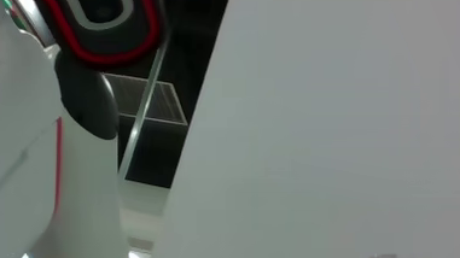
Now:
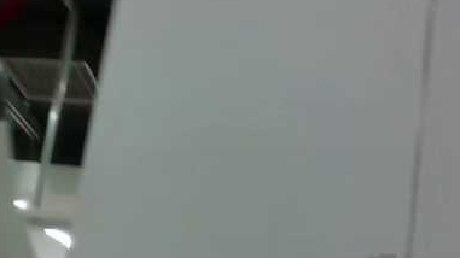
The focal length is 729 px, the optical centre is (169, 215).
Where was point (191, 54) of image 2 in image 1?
[288, 89]
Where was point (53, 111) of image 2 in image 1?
[135, 128]
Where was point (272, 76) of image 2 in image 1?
[369, 117]
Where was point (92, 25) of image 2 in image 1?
[182, 48]
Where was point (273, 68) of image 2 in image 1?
[371, 109]
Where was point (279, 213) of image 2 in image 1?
[364, 256]
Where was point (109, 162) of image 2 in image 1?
[197, 187]
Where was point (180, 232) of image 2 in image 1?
out of view
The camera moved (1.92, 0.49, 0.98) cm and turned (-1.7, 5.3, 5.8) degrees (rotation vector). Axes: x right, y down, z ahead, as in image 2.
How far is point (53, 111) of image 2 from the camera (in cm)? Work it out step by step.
In image 1: (135, 128)
Lens distortion: small
Corrected for the turn = (135, 128) rotated by (1.7, -5.3, -5.8) degrees = (57, 112)
Shift in x = 57 - 53 = 4 px, too small to triangulate
Estimated depth ≈ 387.0 cm
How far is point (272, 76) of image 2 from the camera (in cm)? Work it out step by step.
In image 1: (369, 117)
Lens distortion: small
Corrected for the turn = (369, 117) rotated by (1.7, -5.3, -5.8) degrees = (287, 81)
Shift in x = 287 - 272 = 15 px
Pixels from centre = 287 - 169 = 118 px
Depth = (focal length × move right - pixels from centre × move ahead) / shift = (729 × 1.92 - 118 × 0.98) / 15 = (1399.68 - 115.64) / 15 = 1284.04 / 15 = 85.6 cm
